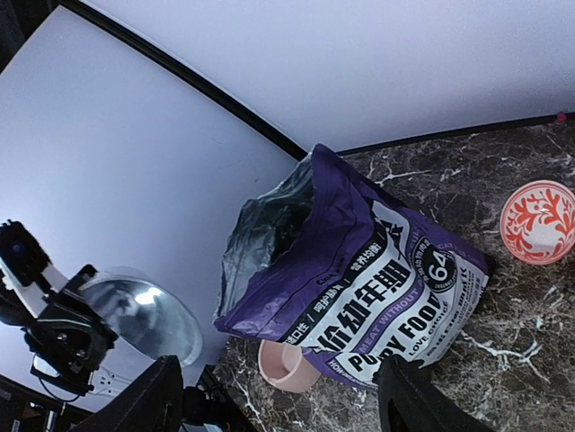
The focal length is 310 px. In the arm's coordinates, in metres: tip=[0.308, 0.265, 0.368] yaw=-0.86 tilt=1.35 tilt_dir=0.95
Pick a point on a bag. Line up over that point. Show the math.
Bag: pixel (340, 274)
Where the gripper would land: (500, 401)
Error right in the image ~ -0.046 m
Error up in the image ~ 0.116 m
Image right, in the arm's axes = (cos(yaw), sin(yaw)) = (cos(-0.86), sin(-0.86)) = (0.652, -0.758)
Image up, in the arm's axes = (-sin(yaw), cos(yaw)) = (0.758, 0.652)
Move = error right * image right + error up * image up = -0.046 * (0.652, -0.758) + 0.116 * (0.758, 0.652) = (0.058, 0.111) m
Target = tip + move = (0.308, 0.265) + (0.058, 0.111) = (0.366, 0.376) m
Distance to move = sqrt(0.058**2 + 0.111**2) = 0.125 m
Lined up before the move (within 0.02 m)? 0.125 >= 0.02, so no
